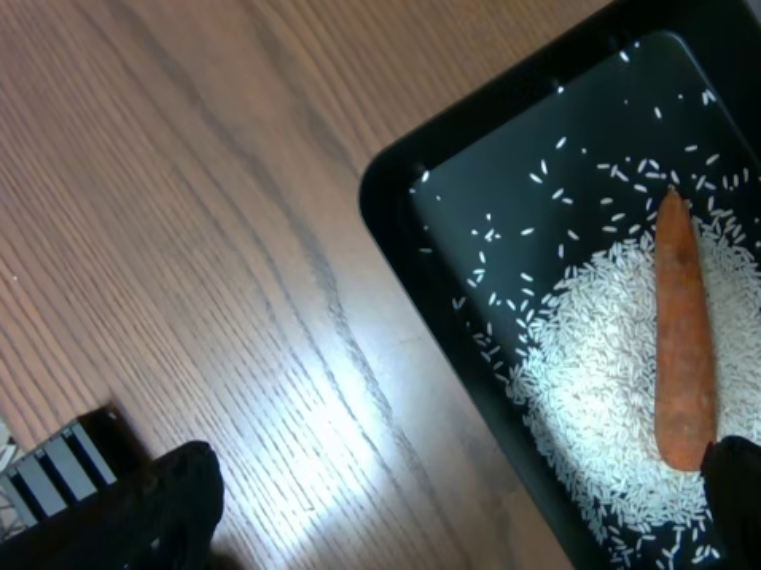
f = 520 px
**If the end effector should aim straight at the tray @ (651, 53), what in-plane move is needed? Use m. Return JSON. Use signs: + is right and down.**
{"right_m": 0.094, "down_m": -0.063}

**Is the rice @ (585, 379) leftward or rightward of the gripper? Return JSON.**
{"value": "right"}

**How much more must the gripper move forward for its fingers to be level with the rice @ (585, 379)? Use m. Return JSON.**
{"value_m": 0.141}

